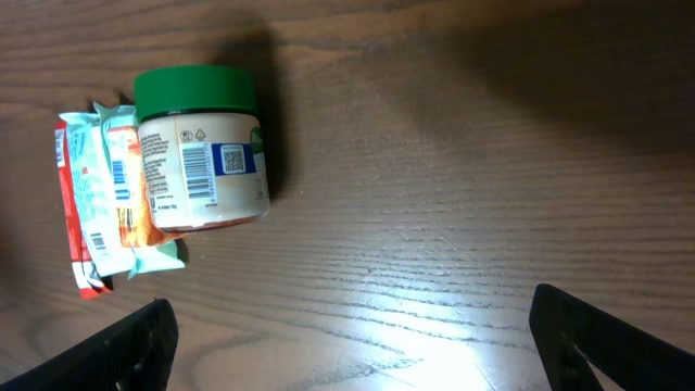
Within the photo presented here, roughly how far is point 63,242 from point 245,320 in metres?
0.206

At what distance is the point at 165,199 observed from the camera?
18.0cm

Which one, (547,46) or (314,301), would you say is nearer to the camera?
(547,46)

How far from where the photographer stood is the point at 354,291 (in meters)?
0.221

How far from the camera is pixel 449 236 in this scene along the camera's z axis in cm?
19.6

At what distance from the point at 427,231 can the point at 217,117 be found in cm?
13.0

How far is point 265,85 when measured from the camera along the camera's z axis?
22.7 centimetres

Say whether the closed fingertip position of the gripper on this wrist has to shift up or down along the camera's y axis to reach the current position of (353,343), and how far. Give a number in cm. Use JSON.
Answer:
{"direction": "down", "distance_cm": 6.1}

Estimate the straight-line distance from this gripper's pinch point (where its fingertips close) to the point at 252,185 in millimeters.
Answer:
119

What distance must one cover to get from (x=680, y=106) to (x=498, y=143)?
0.244ft

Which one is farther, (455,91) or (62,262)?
(62,262)

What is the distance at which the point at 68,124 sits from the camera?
0.897 feet

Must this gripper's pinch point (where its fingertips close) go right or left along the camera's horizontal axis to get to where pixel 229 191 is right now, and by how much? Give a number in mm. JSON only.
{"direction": "left", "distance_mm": 60}

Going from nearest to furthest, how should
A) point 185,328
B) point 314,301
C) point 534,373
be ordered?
point 534,373
point 314,301
point 185,328

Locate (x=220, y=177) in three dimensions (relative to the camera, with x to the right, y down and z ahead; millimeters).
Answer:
(-64, -8, 183)

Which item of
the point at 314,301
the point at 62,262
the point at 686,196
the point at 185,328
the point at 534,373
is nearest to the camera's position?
the point at 686,196

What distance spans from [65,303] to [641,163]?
453mm

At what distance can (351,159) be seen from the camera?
0.212 meters

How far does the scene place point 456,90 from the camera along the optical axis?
186 millimetres

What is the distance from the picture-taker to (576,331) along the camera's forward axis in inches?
3.03

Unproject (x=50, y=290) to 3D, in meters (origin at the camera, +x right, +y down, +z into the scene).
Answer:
(-0.285, 0.094, 0.339)

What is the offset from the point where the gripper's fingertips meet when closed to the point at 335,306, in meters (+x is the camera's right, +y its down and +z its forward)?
(-0.006, 0.038, 0.132)

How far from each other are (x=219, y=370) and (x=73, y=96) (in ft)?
0.850

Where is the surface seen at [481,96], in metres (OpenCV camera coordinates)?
(0.071, -0.051, 0.182)

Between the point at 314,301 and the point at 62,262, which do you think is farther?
the point at 62,262

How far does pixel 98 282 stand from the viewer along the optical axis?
0.296 m

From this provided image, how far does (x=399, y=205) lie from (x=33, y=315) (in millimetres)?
396
